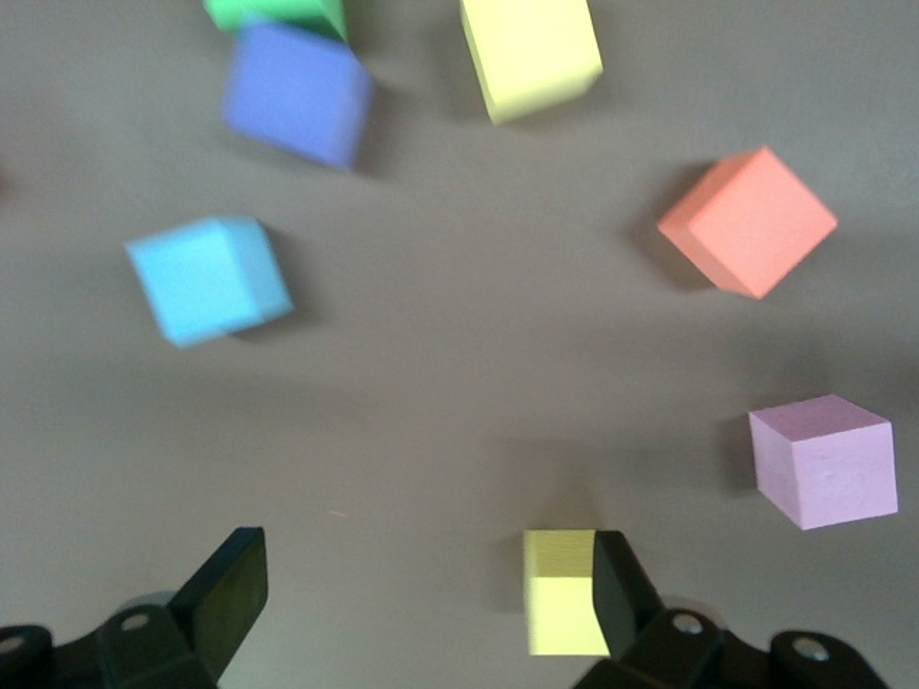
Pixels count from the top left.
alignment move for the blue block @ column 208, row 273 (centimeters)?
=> Left 14.2 centimetres / up 9.3 centimetres
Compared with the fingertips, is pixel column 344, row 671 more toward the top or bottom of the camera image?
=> Bottom
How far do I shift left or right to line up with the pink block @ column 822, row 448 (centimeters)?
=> Right 23.5 centimetres
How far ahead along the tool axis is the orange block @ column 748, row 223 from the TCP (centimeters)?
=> 16.3 centimetres
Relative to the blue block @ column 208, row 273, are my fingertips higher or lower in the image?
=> Lower
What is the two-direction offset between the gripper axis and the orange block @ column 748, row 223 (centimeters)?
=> Right 17.3 centimetres / up 12.1 centimetres
